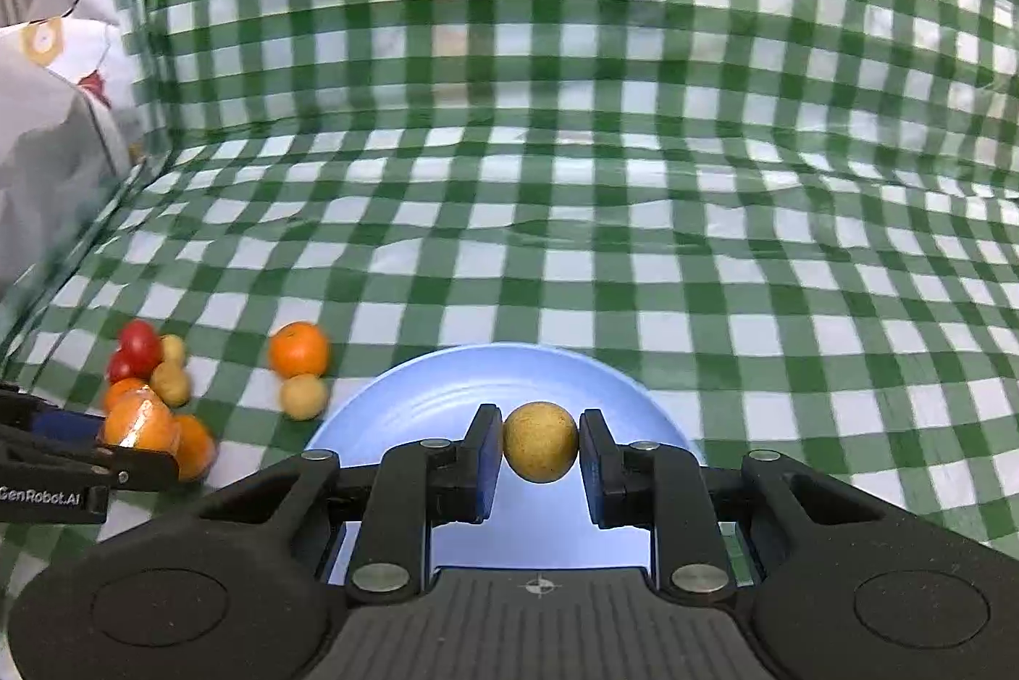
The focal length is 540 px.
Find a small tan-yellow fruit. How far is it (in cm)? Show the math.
Pixel: (539, 440)
Edge pixels: (539, 401), (539, 483)
Size in the image = 483 − 401 = 82 px
Real size ≈ 2.1 cm
Distance from the camera = focal length × real size ÷ size in the image = 540 × 2.1 ÷ 82 = 13.8 cm
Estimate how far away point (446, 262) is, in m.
0.381
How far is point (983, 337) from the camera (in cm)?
32.5
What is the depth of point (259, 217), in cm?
42.3
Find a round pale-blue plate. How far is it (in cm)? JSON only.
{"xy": [416, 409], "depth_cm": 28.5}
